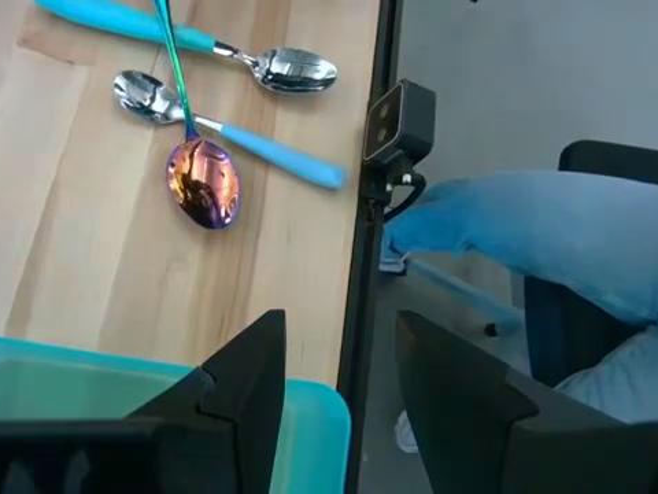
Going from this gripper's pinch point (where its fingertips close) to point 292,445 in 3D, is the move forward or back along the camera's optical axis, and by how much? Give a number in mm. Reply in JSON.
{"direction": "forward", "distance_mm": 146}

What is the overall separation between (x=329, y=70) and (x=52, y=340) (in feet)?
0.778

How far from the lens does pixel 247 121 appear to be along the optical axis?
29.7 centimetres

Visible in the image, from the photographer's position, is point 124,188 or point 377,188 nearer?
point 124,188

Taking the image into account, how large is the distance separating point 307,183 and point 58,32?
0.183 m

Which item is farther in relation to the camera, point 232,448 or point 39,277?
point 39,277

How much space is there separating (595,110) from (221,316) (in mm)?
1787

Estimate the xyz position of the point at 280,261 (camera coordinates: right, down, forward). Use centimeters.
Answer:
(-3.1, 0.9, 28.0)

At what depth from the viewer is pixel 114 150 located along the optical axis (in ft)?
0.857

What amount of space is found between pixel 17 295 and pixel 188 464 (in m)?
0.240

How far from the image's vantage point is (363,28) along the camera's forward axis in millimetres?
352

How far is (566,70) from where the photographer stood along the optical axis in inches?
64.38

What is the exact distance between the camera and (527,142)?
4.866 feet

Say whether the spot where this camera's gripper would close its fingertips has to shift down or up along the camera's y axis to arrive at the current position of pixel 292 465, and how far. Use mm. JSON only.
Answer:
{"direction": "down", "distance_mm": 106}

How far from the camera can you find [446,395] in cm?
7.8

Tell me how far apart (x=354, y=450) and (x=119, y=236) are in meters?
0.187

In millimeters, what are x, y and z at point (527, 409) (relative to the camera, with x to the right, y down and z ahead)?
(27, 22, 62)

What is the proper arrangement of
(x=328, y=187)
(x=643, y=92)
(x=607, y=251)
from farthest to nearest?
(x=643, y=92) > (x=607, y=251) > (x=328, y=187)

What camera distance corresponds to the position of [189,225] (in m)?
0.266

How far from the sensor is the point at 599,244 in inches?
26.58

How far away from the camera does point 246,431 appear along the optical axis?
6.3 centimetres

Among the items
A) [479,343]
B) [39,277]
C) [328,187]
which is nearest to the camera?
[39,277]

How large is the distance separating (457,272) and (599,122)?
2.791 feet

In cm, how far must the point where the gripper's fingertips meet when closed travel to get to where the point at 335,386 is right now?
17.7

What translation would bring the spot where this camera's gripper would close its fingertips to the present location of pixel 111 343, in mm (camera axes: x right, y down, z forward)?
(-122, 33, 126)

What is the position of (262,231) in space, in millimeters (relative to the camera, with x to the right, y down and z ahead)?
(-43, -10, 281)
